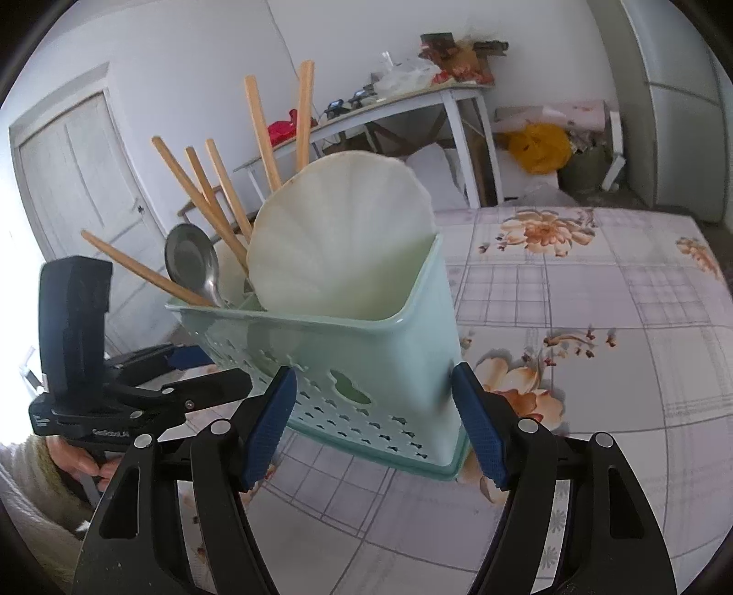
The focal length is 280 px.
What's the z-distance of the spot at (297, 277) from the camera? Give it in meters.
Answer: ~0.086 m.
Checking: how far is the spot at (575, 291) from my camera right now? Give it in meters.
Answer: ~0.229 m.
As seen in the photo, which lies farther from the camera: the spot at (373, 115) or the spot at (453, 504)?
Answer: The spot at (373, 115).
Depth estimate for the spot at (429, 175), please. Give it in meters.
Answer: ~1.347 m.
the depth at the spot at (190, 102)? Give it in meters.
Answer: ~1.285 m.
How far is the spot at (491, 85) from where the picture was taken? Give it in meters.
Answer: ~1.230 m.
